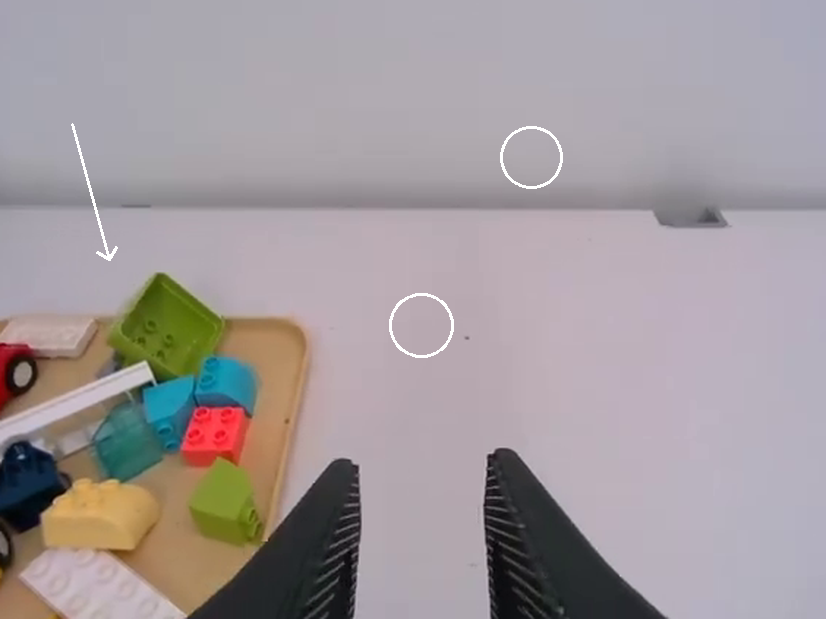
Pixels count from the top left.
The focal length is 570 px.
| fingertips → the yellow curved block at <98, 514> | 11.1 inches |
